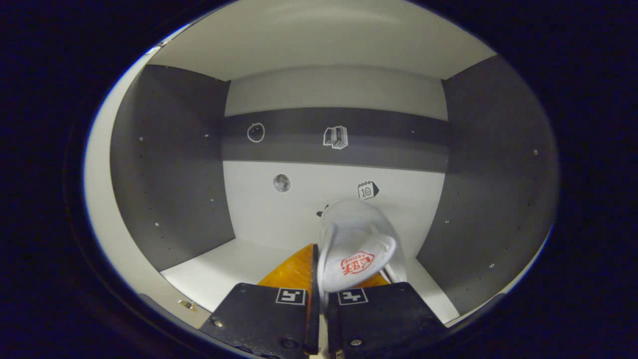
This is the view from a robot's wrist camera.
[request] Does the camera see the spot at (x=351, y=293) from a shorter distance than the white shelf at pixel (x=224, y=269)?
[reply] Yes
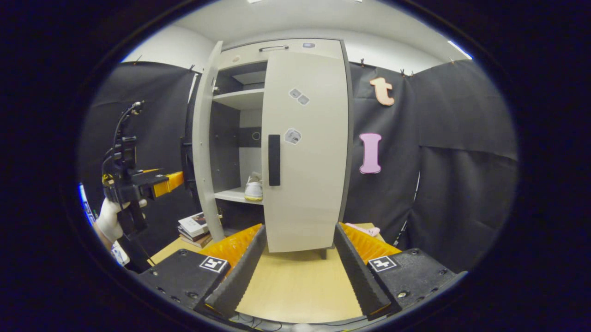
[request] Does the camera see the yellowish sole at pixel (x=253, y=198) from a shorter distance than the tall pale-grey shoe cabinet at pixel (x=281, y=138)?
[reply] No
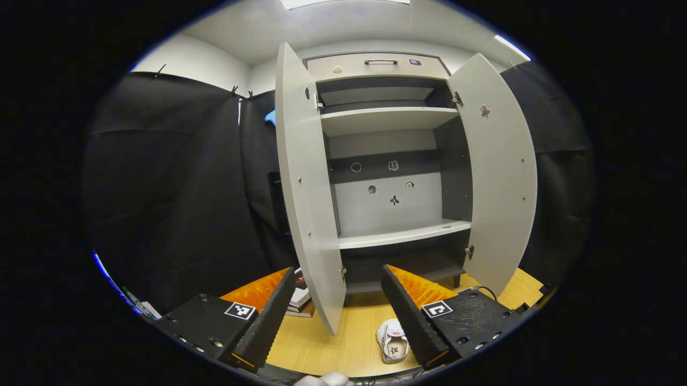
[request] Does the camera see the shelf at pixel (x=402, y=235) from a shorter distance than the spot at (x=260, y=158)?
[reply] Yes
